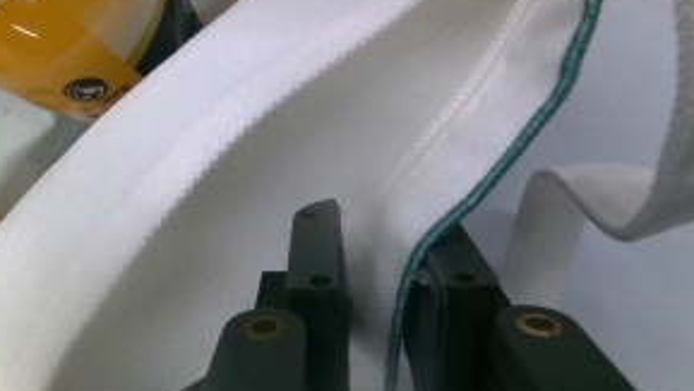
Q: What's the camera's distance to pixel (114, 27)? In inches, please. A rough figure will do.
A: 5 in
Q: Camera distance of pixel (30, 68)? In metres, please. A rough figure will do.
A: 0.13 m
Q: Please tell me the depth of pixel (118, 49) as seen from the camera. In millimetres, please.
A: 134 mm
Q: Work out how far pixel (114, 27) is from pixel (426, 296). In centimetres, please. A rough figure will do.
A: 10 cm
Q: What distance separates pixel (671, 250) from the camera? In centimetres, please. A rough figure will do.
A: 20 cm
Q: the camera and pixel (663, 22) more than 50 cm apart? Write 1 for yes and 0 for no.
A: 0
